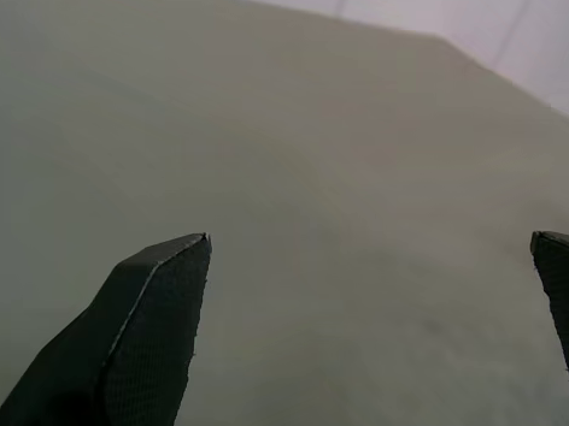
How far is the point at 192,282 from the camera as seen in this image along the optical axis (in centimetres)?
9.1

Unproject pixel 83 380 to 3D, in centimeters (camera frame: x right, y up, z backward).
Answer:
(-2.4, -2.0, -5.9)

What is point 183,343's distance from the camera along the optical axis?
3.38 inches

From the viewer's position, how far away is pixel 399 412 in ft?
0.575

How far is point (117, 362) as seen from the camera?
0.063 meters

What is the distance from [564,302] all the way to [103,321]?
8.0 centimetres

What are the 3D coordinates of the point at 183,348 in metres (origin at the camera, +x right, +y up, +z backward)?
(-0.017, -0.024, -0.085)

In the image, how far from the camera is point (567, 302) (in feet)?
0.282

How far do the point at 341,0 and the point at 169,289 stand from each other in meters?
0.701

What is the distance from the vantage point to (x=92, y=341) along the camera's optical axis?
2.51 inches

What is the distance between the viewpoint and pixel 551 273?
0.092 m

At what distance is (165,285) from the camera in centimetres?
7.9

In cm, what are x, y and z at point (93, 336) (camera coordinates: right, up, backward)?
(-2.5, -1.6, -6.4)

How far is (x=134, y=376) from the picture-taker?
0.067 m
